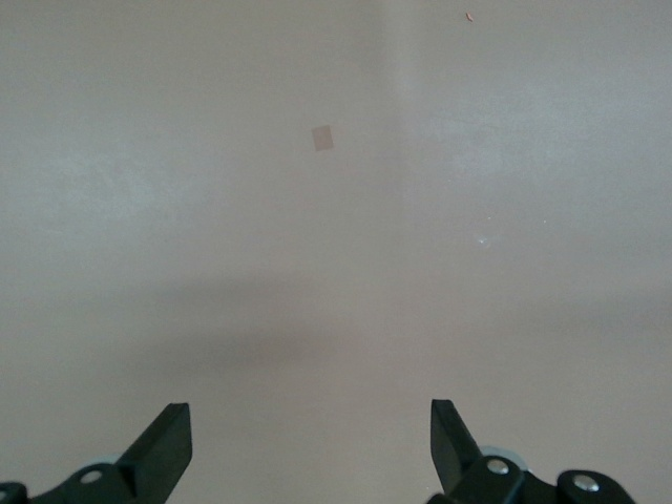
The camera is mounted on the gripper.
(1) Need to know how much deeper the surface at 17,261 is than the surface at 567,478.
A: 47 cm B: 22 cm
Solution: A: 47 cm
